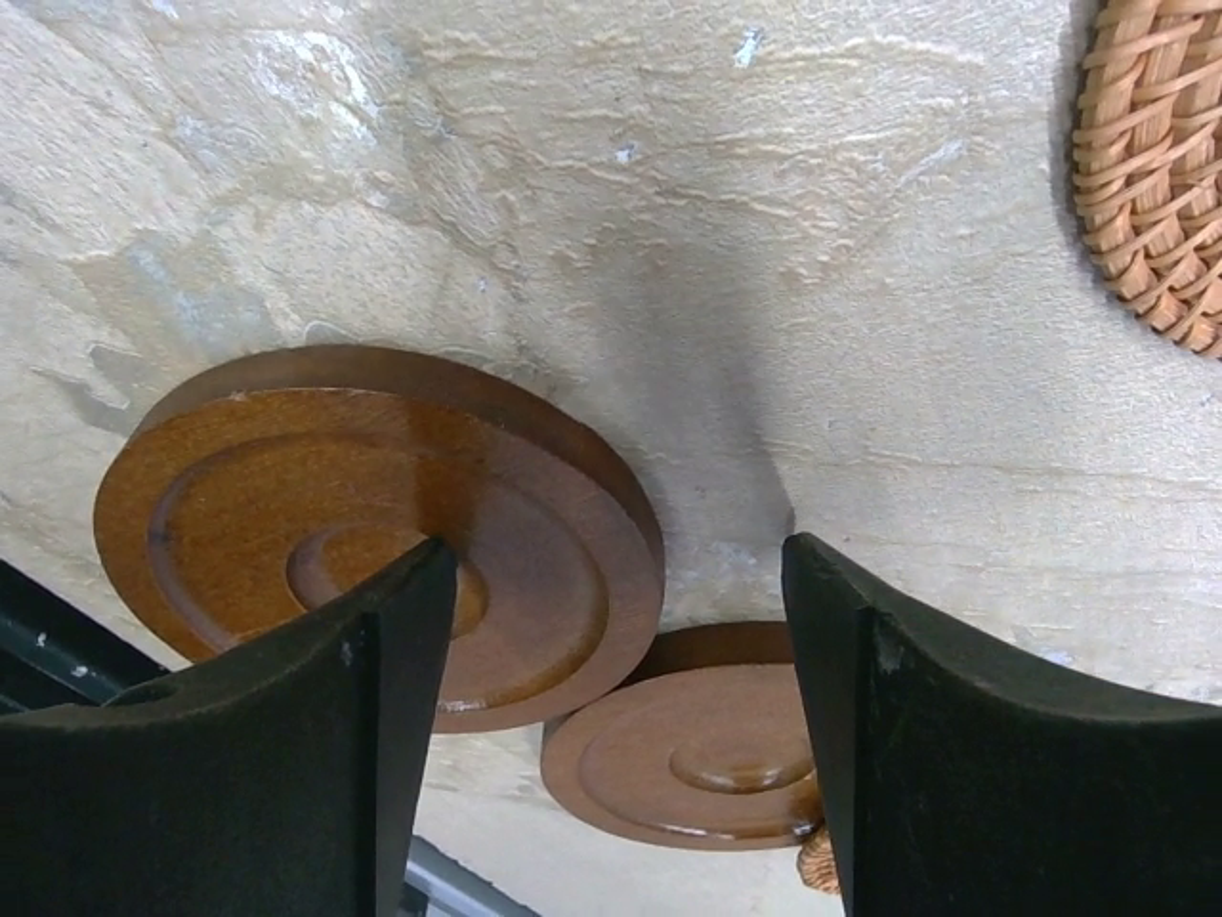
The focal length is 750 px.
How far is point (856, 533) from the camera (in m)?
0.152
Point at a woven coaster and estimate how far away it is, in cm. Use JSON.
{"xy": [1148, 161], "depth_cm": 9.4}
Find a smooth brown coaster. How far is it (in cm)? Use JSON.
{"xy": [287, 472], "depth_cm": 13.0}
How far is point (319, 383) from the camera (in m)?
0.116
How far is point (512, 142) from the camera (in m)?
0.099
